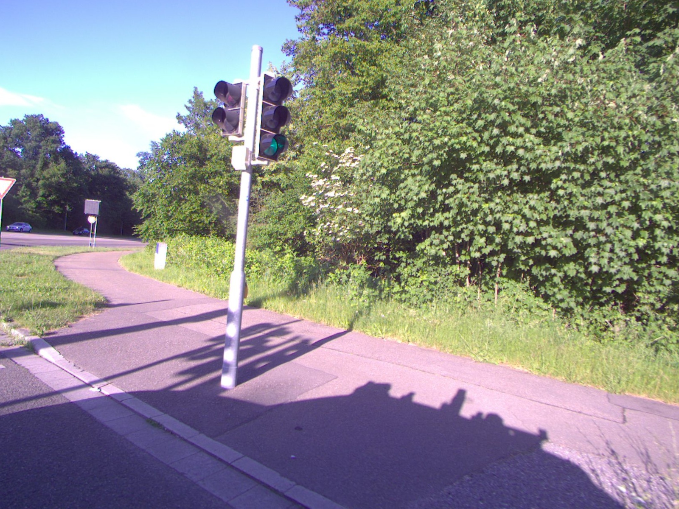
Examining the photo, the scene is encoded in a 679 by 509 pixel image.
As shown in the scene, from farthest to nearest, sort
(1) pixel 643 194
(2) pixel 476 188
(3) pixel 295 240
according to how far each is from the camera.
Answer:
(3) pixel 295 240 > (2) pixel 476 188 > (1) pixel 643 194

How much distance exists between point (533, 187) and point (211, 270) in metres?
9.79

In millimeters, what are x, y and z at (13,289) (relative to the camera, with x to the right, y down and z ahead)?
(-6665, 694, 8217)

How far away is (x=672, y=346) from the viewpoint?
6735 mm

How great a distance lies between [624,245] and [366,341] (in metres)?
4.34

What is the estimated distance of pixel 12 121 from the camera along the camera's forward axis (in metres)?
77.5

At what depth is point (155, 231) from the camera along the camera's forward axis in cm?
2338

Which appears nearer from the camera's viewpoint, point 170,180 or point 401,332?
point 401,332

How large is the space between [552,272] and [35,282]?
38.2ft

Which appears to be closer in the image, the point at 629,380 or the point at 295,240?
the point at 629,380

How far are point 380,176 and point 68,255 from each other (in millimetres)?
19120

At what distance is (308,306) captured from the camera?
354 inches

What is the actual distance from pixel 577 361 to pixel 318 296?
18.0ft

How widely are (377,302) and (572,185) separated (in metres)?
4.28

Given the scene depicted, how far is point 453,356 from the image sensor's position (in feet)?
22.3

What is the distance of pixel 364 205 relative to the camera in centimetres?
1153

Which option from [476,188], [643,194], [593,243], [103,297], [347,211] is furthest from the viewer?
[347,211]

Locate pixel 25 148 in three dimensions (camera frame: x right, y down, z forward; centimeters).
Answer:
(-5999, -1957, 7754)

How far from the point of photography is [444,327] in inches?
302

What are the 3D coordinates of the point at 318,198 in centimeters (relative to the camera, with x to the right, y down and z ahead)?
(-75, -183, 1430)

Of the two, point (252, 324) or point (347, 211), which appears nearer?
point (252, 324)

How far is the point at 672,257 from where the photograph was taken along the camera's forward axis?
8.12 metres

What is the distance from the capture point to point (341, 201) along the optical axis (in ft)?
38.1
